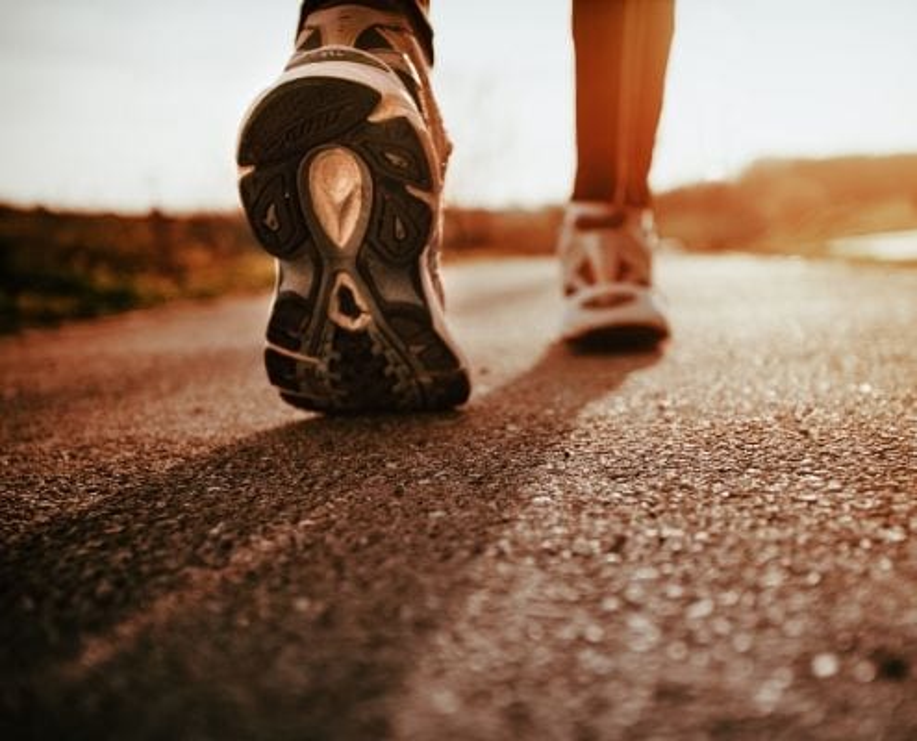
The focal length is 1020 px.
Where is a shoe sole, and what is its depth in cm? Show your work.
Pixel: (349, 251)
Opposite edges: (308, 76), (382, 410)
Span in pixels = √((382 - 308)² + (410 - 76)²) = 342 px
Actual span ≈ 18.0 cm
Depth = focal length · actual span / span in pixels = 1020 · 18.0 / 342 = 53.7 cm
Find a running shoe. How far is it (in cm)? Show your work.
Pixel: (610, 276)
Opposite edges: (597, 202), (619, 345)
Span in pixels = √((619 - 597)² + (345 - 202)²) = 145 px
Actual span ≈ 10.8 cm
Depth = focal length · actual span / span in pixels = 1020 · 10.8 / 145 = 76.0 cm
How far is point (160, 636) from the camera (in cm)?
35.4
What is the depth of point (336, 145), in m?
0.522
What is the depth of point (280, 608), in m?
0.363
